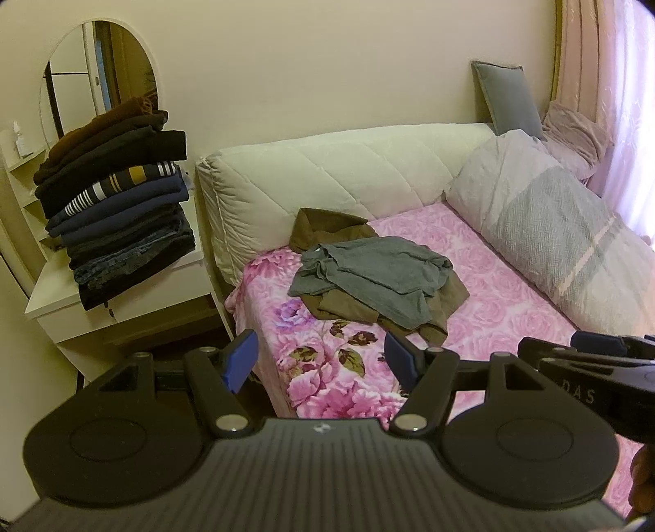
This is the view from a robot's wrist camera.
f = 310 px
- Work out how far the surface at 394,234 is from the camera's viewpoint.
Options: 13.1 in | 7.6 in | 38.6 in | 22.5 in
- 38.6 in
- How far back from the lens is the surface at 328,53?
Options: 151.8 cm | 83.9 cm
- 83.9 cm
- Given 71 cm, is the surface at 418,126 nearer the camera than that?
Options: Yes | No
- No
